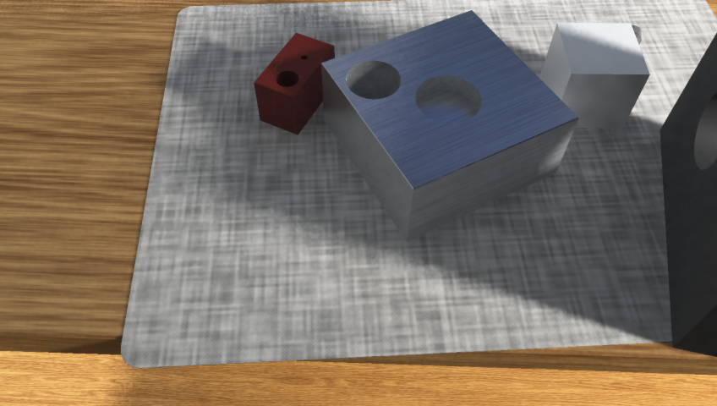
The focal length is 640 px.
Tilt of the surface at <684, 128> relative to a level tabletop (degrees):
90 degrees
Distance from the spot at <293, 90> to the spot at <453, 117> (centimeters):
11.8 cm
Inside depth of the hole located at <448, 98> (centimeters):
1.5 cm
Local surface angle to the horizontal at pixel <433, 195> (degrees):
90 degrees
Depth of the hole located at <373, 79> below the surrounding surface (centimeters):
3.3 cm
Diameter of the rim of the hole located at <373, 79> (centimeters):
3.9 cm
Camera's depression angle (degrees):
54 degrees
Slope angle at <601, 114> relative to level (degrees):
90 degrees
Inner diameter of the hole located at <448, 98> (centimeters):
4.5 cm
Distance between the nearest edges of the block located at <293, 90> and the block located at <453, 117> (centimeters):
1.1 cm
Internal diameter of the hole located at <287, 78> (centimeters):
1.7 cm
